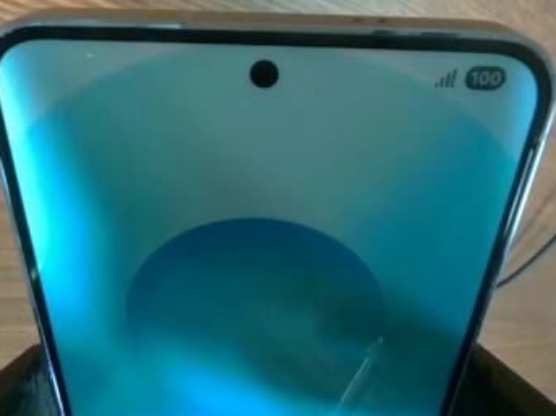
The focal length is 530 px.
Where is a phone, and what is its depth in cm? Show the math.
Location: (269, 165)
Edges: (18, 243), (508, 243)
Apparent size = 508 - 18 = 490 px
Physical size ≈ 6.6 cm
Depth = focal length × physical size / apparent size = 530 × 6.6 / 490 = 7.1 cm
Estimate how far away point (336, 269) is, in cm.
7.3
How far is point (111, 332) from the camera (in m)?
0.079
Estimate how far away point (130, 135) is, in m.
0.064
